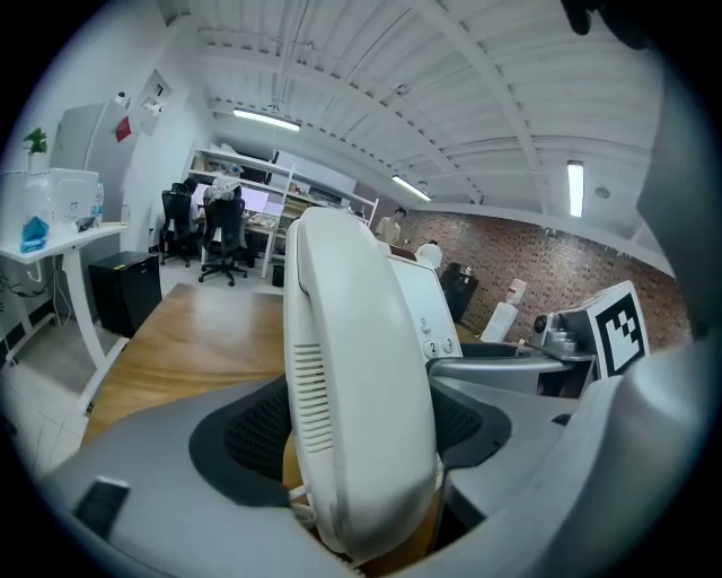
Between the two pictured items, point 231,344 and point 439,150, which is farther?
point 439,150

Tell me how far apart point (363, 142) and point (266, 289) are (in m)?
3.246

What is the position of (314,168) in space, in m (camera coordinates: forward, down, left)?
(4.694, -3.768, 1.442)

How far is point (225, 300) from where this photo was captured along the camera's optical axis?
12.89 inches

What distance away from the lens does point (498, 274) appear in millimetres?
2707

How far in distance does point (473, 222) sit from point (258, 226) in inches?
161.75

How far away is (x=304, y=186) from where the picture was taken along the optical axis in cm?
391.8

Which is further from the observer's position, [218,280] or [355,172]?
[355,172]

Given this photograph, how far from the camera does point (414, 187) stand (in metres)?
3.331

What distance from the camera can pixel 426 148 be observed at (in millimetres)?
2193

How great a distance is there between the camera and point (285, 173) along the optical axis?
2766 millimetres

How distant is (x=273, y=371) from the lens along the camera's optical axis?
221 millimetres

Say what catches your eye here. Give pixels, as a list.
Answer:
- handset [352, 384]

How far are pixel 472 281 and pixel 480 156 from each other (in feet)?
7.250

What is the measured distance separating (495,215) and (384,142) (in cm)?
262.7

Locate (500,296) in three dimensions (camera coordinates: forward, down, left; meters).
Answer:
(2.633, 0.179, -2.619)

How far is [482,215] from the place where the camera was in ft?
9.887

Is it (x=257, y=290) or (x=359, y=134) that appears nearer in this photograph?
(x=257, y=290)
